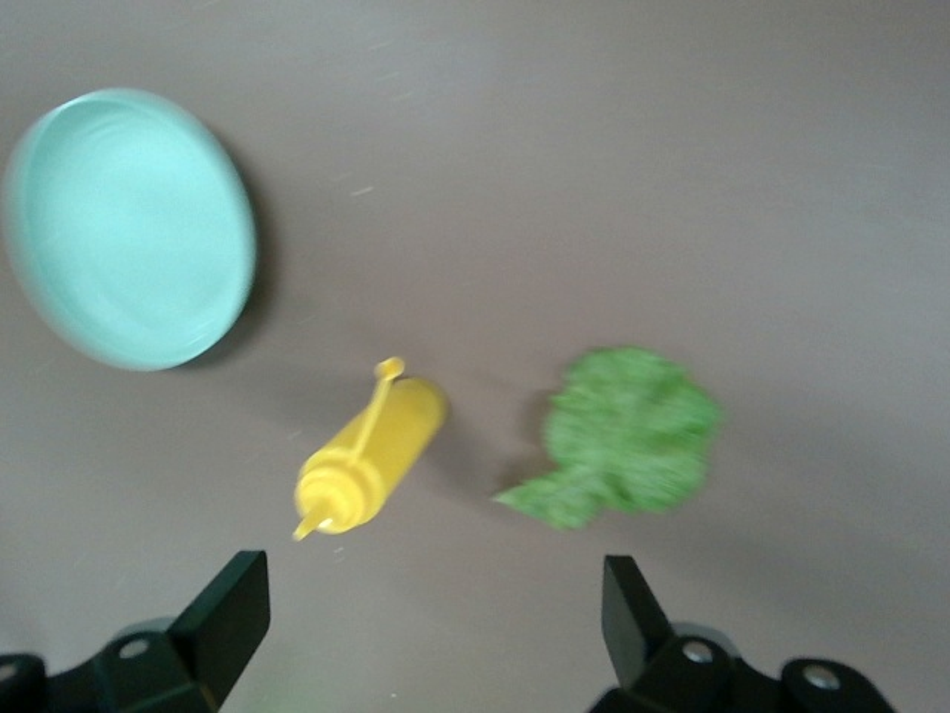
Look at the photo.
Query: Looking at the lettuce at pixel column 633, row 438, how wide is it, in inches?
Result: Looks like 4.5 in.
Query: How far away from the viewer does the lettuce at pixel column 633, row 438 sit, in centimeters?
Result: Estimated at 40.1 cm.
